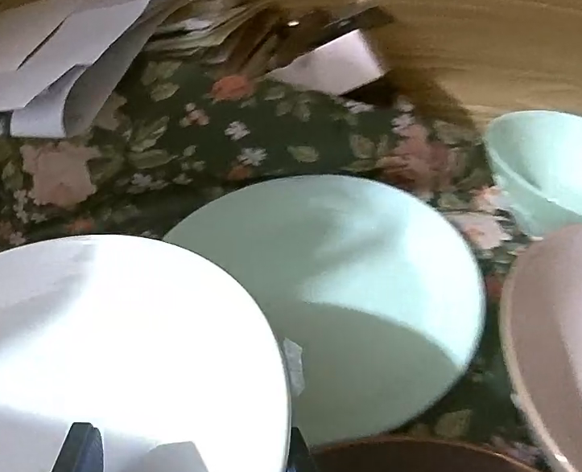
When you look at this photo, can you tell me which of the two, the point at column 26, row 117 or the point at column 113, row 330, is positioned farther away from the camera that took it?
The point at column 26, row 117
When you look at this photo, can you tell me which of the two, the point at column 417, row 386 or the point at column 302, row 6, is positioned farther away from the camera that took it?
The point at column 302, row 6
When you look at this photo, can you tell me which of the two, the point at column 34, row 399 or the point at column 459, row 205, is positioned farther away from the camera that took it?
The point at column 459, row 205
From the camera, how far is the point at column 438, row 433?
19.3 cm
